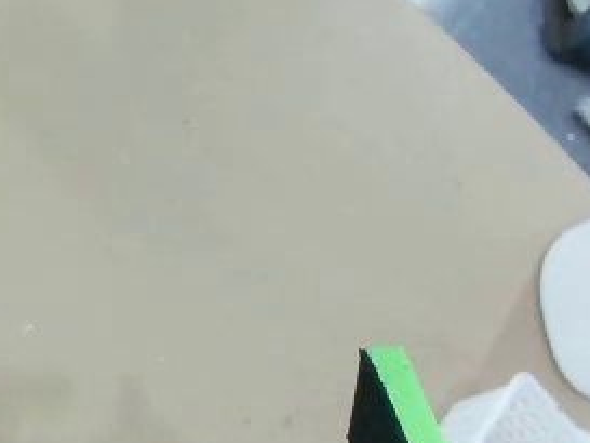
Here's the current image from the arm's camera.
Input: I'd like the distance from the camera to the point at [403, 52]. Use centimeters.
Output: Its depth is about 56.0 centimeters.
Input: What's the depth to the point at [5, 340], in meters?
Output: I'd estimate 0.410 meters.
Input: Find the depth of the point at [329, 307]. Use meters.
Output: The camera is 0.487 meters from the point at [329, 307].
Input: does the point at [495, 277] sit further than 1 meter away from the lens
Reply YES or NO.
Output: NO
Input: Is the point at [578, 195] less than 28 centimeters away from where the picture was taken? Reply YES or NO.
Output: NO
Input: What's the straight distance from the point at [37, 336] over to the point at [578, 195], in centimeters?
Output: 41.0 centimeters
